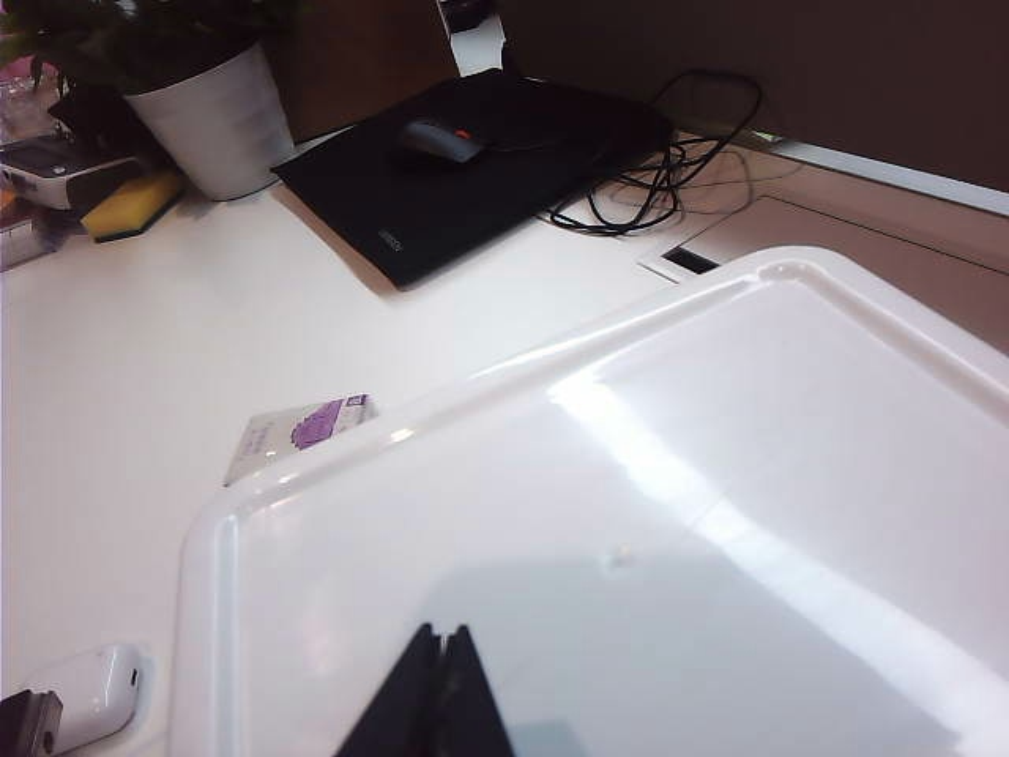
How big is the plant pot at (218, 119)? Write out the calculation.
Physical size ≈ 13.1 cm
Edge pixels: (194, 76), (242, 194)
Size in the image = √((242 − 194)² + (194 − 76)²) = 127 px
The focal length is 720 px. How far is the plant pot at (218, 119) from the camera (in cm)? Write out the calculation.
Depth = focal length × physical size / size in the image = 720 × 13.1 / 127 = 74.3 cm
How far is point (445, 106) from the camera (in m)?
0.774
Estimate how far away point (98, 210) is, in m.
0.829
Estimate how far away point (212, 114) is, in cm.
74.9
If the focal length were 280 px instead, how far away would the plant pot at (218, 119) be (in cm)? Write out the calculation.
Depth = focal length × physical size / size in the image = 280 × 13.1 / 127 = 28.9 cm
